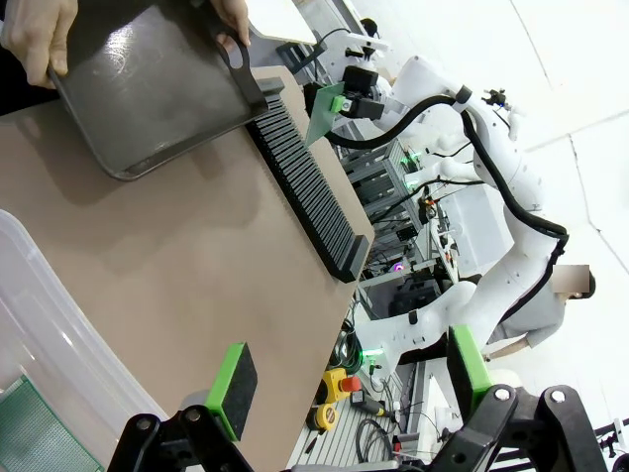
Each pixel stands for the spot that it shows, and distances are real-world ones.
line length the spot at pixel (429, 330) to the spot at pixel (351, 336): 23.0 centimeters.
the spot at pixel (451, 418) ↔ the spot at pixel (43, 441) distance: 151.5 centimeters.
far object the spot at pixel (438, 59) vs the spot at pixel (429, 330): The spot at pixel (438, 59).
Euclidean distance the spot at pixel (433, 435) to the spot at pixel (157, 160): 129.6 centimeters.
